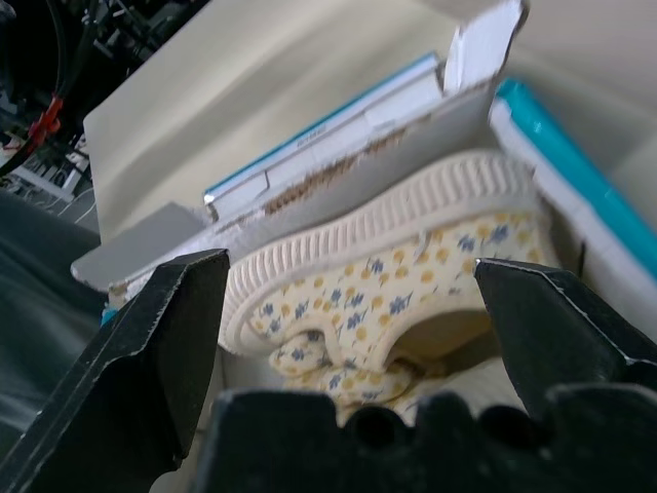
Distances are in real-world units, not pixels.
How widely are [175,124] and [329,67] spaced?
20.0 cm

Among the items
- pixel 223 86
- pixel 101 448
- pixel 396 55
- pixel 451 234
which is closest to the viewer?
pixel 101 448

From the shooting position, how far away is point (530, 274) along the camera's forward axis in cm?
7.9

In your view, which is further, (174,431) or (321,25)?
(321,25)

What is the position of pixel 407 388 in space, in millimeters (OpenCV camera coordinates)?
(33, 56, 160)

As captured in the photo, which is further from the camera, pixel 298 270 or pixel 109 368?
pixel 298 270

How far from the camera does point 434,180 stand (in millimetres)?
155

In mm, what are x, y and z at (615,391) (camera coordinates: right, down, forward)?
(37, 18, 51)

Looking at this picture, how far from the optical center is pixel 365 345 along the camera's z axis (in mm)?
156

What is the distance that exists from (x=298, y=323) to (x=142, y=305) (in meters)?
0.11

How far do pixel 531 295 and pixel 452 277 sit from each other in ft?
0.21

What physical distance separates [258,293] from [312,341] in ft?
0.11

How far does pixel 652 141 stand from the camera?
0.584 feet

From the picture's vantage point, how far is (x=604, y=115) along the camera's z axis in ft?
0.64

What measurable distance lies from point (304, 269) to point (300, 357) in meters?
0.04

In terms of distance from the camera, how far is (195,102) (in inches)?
17.59

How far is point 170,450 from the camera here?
66 mm

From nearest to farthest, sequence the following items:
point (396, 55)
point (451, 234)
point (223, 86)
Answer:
point (451, 234)
point (396, 55)
point (223, 86)

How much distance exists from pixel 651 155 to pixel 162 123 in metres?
0.45

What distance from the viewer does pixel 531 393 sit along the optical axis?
0.257ft

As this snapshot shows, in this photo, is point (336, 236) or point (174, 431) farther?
point (336, 236)

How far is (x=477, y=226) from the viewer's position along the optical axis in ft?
0.47

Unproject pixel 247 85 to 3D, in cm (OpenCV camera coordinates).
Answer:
(-7.5, -16.0, 40.1)
